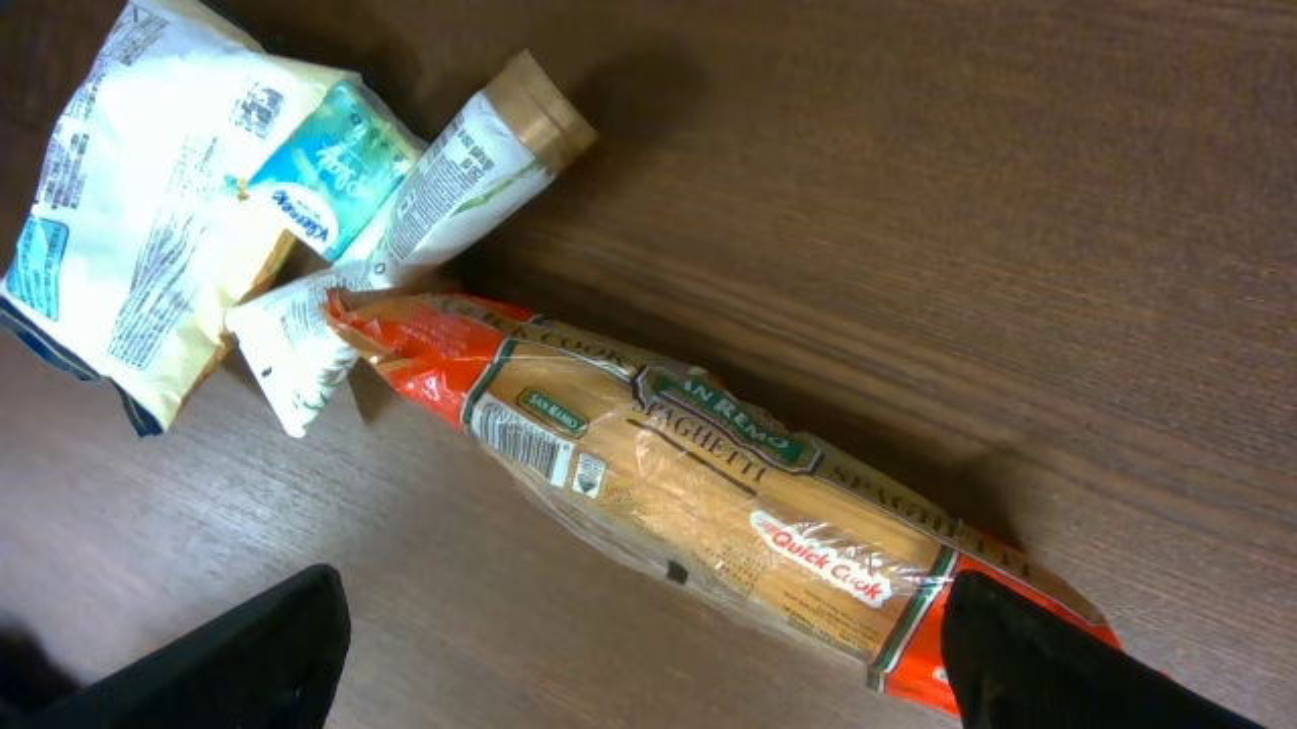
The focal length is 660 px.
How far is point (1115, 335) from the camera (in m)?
0.243
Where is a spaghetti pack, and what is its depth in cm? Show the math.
Position in the image: (698, 497)
Edges: (662, 578), (759, 407)
Span in pixels = sqrt((759 - 662)^2 + (578 - 407)^2) = 197 px
Actual span ≈ 7.4 cm
Depth = focal length * actual span / span in pixels = 660 * 7.4 / 197 = 24.8 cm
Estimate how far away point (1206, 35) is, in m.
0.239
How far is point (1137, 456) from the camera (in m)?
0.238
